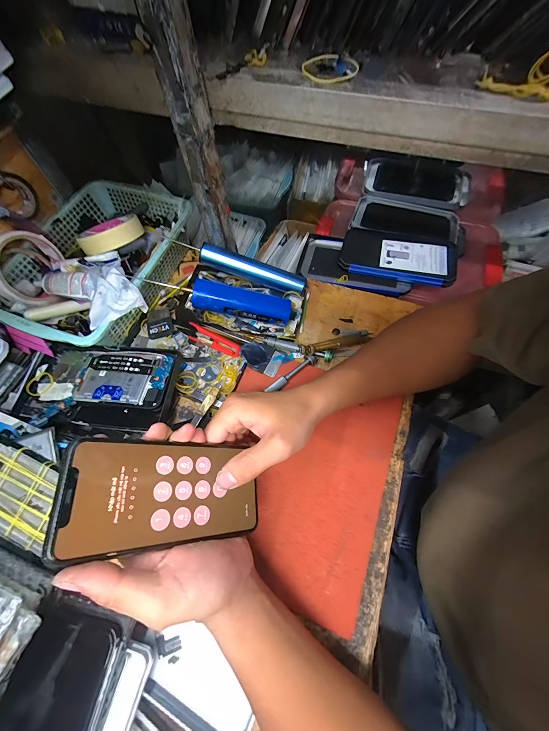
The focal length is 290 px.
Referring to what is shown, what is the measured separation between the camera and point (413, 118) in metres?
0.240

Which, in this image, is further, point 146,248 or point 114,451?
point 146,248

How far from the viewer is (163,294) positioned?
0.440m

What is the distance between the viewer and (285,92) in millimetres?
253

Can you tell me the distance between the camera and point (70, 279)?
380 millimetres

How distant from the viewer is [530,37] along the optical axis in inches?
8.78

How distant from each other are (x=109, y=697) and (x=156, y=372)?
288mm

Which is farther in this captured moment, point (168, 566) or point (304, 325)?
point (304, 325)

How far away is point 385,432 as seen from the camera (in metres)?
0.343

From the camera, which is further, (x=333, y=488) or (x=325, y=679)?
(x=333, y=488)

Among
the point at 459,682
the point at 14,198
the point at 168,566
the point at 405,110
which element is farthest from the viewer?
the point at 14,198

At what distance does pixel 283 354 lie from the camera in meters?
0.392

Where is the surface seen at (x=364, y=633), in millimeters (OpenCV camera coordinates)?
(85, 254, 270)

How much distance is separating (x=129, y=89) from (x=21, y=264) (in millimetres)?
269

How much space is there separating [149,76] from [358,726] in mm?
569

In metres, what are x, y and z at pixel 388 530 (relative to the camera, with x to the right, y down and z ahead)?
(0.121, 0.176, 0.304)

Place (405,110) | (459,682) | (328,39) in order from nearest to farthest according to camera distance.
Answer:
(405,110) → (328,39) → (459,682)

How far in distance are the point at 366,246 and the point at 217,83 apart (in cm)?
31.8

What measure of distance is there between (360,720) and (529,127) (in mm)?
459

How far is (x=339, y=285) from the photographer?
441 millimetres

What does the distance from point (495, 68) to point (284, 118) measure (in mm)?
181

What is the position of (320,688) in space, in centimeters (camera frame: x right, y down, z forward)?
(3.4, 23.5, 20.7)

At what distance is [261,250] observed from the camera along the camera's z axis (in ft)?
1.959
